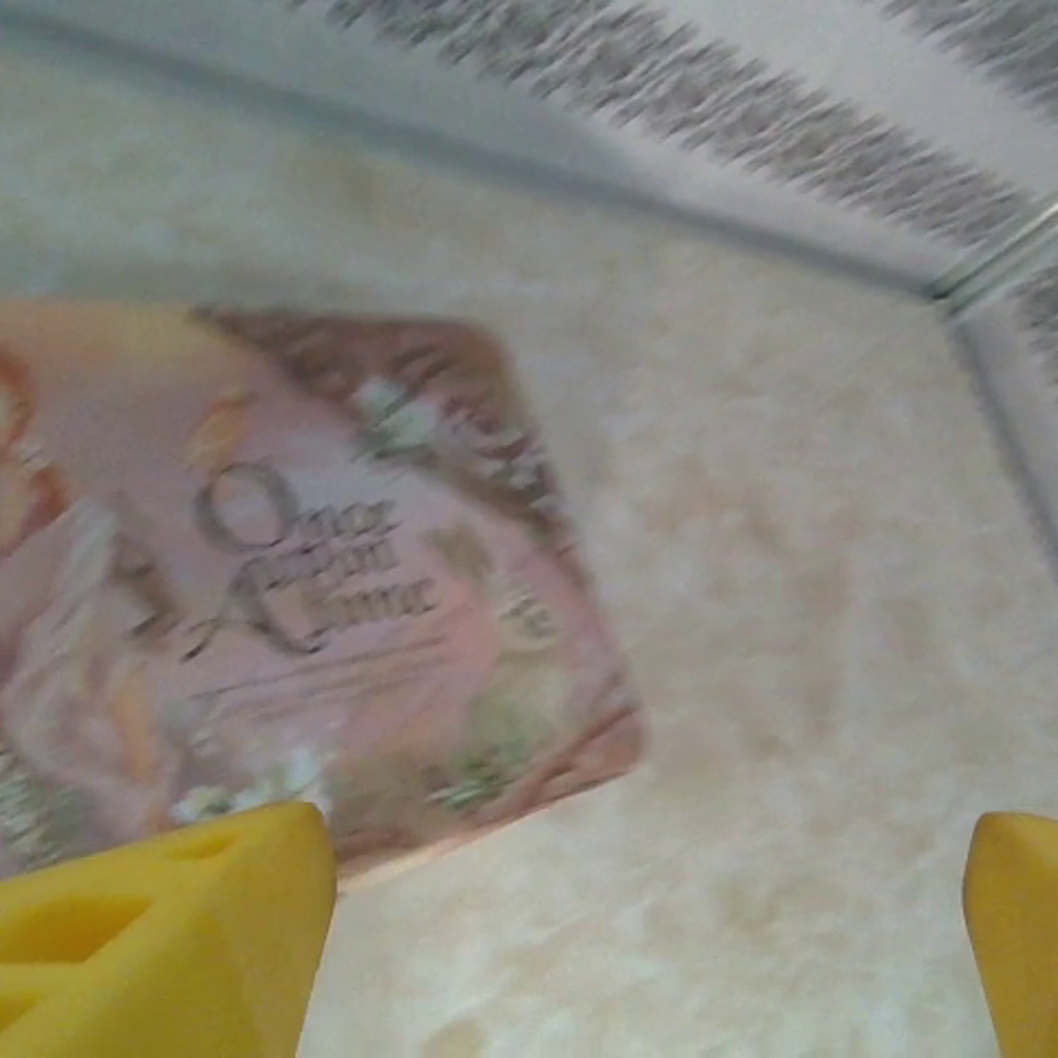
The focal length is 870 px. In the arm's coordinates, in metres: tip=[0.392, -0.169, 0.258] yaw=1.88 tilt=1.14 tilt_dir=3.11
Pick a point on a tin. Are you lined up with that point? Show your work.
Tin: pixel (236, 571)
Going straight down, the gripper lands at: (176, 996)
Error right in the image ≈ -0.029 m (as if seen from straight overhead; perspective puts the point's pixel right of the landing spot)
Error up in the image ≈ 0.100 m
Image right, in the arm's axes = (cos(yaw), sin(yaw)) = (cos(1.88), sin(1.88)) = (-0.304, 0.953)
Image up, in the arm's axes = (-sin(yaw), cos(yaw)) = (-0.953, -0.304)
Move = error right × image right + error up × image up = -0.029 × (-0.304, 0.953) + 0.100 × (-0.953, -0.304) = (-0.086, -0.058) m
New position = tip + move = (0.392, -0.169) + (-0.086, -0.058) = (0.306, -0.227) m
Distance to move = √((-0.086)² + (-0.058)²) = 0.104 m
Lined up (within 0.02 m)? 0.104 ≥ 0.02, so no
